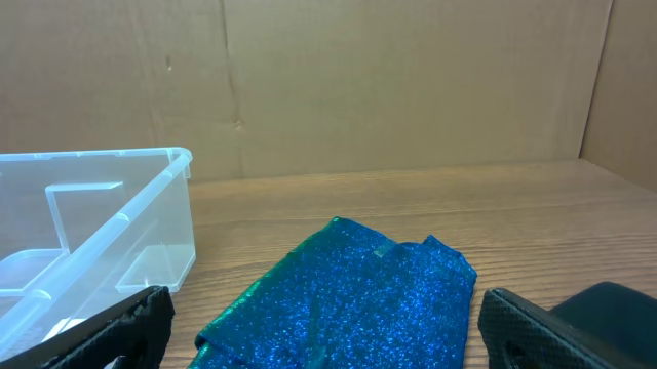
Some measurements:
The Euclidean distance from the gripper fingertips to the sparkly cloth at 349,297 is 218 mm.
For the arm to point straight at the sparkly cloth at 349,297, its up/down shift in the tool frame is 148 mm down.
